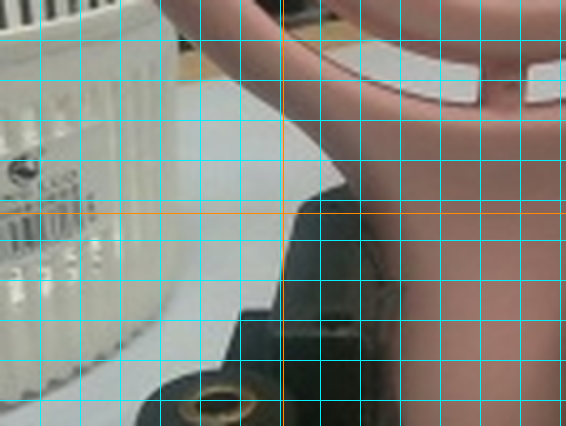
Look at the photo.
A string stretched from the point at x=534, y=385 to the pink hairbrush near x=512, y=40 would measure 1.3 inches.
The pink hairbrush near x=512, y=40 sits 3.0 inches from the camera.
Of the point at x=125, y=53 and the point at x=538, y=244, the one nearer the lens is the point at x=538, y=244.
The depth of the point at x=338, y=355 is 2.9 inches.
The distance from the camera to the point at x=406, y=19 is 3.0 inches.
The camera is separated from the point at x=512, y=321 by 3.4 inches.
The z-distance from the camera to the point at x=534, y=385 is 3.4 inches.
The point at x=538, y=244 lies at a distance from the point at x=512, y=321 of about 0.3 inches.
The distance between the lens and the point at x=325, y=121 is 3.3 inches.
